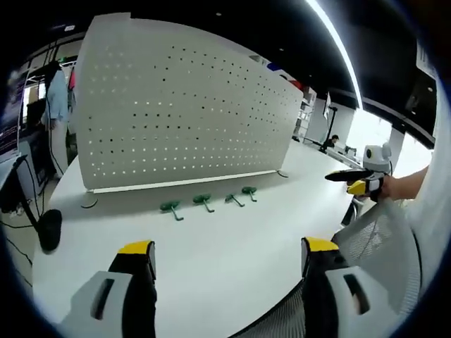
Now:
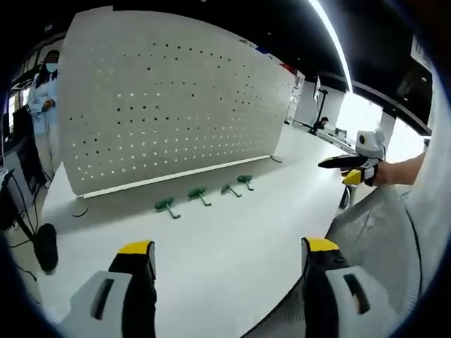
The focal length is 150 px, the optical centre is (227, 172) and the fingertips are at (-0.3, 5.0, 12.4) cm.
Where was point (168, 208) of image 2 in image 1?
[173, 210]
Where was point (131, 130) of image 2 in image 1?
[144, 135]
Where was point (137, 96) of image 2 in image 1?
[151, 104]
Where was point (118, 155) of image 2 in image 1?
[131, 157]
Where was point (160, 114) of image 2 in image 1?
[172, 123]
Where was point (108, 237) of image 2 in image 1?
[113, 230]
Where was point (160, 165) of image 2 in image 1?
[169, 170]
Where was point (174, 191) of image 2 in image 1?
[180, 196]
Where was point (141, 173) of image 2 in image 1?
[151, 176]
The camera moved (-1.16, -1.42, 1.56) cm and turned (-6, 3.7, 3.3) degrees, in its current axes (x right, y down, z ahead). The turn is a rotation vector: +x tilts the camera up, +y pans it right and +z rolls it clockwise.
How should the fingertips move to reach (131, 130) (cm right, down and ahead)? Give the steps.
In image 1: (144, 135)
Lens distortion: too large to triangulate
Estimated depth ≈ 23.9 cm
Right of the camera ≈ -18.7 cm
Down from the camera ≈ -8.1 cm
From the fingertips = (right, down, depth) - fingertips = (-18.7, -8.1, 23.9) - (-0.3, 5.0, 12.4) = (-18.4, -13.1, 11.5) cm
Is that point where the fingertips would close? no
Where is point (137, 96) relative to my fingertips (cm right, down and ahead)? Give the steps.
In image 1: (151, 104)
Lens distortion: too large to triangulate
Estimated depth ≈ 21.4 cm
Right of the camera ≈ -16.7 cm
Down from the camera ≈ -14.0 cm
From the fingertips = (right, down, depth) - fingertips = (-16.7, -14.0, 21.4) - (-0.3, 5.0, 12.4) = (-16.4, -19.0, 9.0) cm
Is that point where the fingertips would close? no
